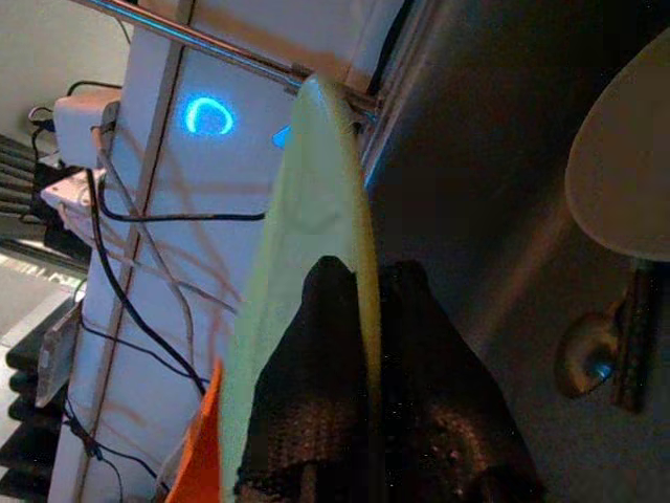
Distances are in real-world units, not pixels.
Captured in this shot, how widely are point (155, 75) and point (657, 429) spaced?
47.2cm

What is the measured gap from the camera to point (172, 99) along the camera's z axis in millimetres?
425

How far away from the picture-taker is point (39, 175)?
0.497 meters

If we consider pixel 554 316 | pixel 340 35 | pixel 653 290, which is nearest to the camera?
pixel 653 290

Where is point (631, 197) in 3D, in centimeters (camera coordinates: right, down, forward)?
(20.0, -3.1, 27.8)

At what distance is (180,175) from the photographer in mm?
461

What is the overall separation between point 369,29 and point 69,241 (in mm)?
453

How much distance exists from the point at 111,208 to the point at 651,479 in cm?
50.0

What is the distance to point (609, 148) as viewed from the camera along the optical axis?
290mm

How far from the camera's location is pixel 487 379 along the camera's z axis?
2.47 inches

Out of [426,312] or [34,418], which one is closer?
[426,312]

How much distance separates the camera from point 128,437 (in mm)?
629

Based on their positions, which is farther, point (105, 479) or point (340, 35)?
point (105, 479)

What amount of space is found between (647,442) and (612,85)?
23.0cm

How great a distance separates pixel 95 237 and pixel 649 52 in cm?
50.3

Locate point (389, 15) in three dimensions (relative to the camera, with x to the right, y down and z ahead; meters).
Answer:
(0.052, -0.211, 0.386)

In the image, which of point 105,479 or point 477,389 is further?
point 105,479

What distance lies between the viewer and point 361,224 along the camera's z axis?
0.079 m

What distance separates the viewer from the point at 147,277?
509 millimetres

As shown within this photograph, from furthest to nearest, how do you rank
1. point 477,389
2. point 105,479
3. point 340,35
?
point 105,479, point 340,35, point 477,389

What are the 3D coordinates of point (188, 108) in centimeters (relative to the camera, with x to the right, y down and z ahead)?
(-14.8, -13.8, 42.9)

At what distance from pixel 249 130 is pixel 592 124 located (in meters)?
0.305

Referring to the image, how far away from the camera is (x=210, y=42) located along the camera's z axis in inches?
13.81
